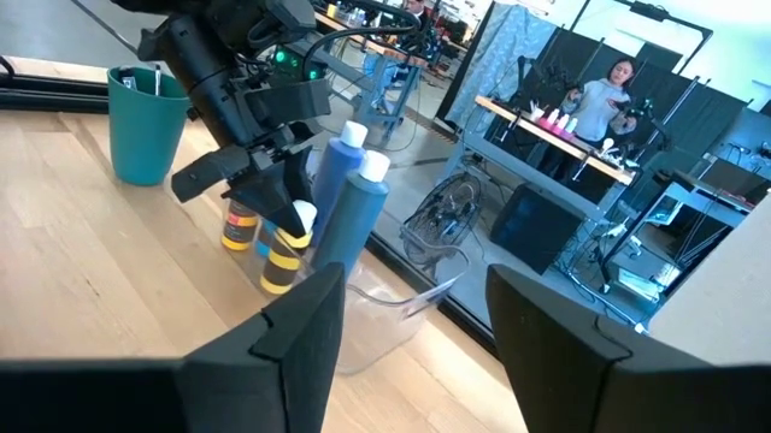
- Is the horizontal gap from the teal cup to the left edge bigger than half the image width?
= no
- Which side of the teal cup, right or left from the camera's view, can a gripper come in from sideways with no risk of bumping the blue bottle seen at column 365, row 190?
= left
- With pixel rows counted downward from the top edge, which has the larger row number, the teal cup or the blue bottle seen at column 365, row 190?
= the blue bottle
